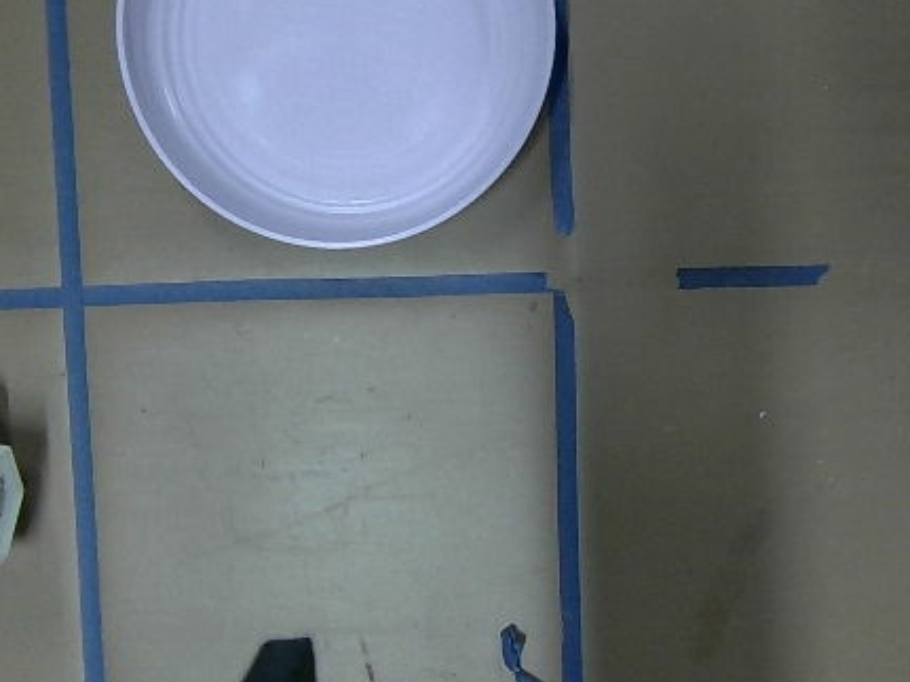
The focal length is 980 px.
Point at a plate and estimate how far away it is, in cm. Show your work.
Location: (336, 1)
Endpoints: (117, 25), (554, 25)
Size in pixels = 554 − 117 = 437 px
Physical size ≈ 20.0 cm
Distance from the camera = focal length × physical size / size in pixels = 980 × 20.0 / 437 = 44.9 cm
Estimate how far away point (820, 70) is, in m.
0.47
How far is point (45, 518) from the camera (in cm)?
48.8
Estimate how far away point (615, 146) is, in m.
0.47
